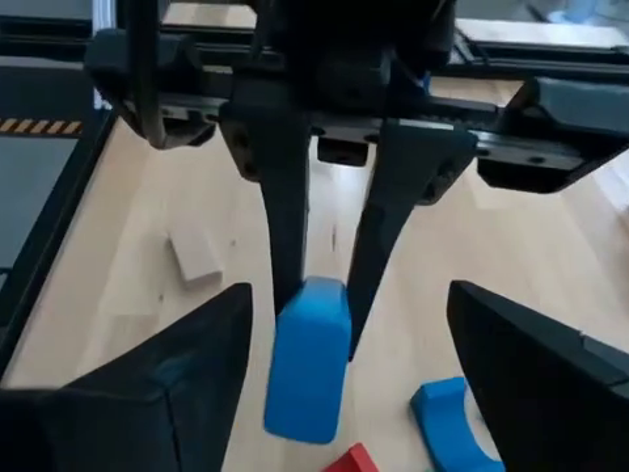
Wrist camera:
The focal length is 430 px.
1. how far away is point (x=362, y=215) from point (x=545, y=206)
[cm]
roughly 36.2 centimeters
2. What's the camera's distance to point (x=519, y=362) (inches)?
roughly 3.1 inches
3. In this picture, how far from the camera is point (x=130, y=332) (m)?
roughly 0.307 meters
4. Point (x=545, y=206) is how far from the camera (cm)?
roughly 43.1 centimeters
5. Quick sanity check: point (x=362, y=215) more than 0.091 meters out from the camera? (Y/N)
Y
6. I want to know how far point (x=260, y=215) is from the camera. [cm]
roughly 39.2 centimeters
